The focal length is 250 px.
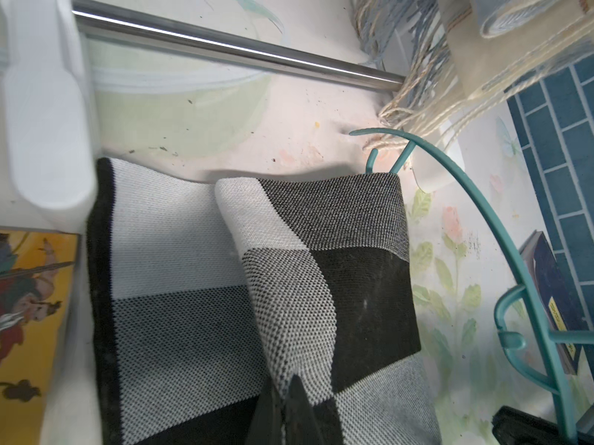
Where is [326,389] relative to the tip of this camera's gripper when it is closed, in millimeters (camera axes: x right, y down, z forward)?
(20, 20, 26)

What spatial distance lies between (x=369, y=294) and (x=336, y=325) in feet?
0.13

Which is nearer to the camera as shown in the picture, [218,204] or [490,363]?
[218,204]

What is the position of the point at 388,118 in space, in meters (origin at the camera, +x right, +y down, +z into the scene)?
(0.114, -0.121, 0.329)

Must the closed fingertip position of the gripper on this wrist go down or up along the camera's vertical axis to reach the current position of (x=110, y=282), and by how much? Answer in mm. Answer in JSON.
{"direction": "up", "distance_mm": 23}

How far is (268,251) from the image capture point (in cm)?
14.3

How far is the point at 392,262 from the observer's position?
0.630 ft

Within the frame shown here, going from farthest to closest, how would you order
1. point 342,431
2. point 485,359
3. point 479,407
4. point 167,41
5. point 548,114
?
point 548,114
point 485,359
point 479,407
point 167,41
point 342,431

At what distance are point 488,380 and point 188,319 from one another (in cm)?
36.5

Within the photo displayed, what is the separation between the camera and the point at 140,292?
14.4 cm

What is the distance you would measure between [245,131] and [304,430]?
0.706 feet

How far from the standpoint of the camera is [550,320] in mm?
412

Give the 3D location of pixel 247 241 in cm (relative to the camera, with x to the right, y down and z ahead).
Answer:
(-3.0, 1.1, 14.8)

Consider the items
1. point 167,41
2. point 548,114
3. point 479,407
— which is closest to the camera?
point 167,41

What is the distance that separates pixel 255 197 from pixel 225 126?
7.5 centimetres

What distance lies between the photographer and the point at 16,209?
0.445 ft

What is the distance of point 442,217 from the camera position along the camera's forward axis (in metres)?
0.35

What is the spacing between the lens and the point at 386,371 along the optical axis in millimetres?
162

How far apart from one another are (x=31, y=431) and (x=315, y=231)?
0.586 feet

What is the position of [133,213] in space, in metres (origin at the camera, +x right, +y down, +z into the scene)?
(-0.105, -0.005, 0.155)

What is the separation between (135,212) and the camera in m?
0.16

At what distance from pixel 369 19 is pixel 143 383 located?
423 millimetres

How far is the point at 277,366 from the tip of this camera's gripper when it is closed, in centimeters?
0.9

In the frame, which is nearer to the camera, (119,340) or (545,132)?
(119,340)

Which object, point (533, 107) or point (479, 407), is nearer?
point (479, 407)

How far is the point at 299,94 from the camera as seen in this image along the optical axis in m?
0.27

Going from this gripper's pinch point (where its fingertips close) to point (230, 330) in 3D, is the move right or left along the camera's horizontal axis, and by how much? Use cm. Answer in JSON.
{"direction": "left", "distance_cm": 4.0}
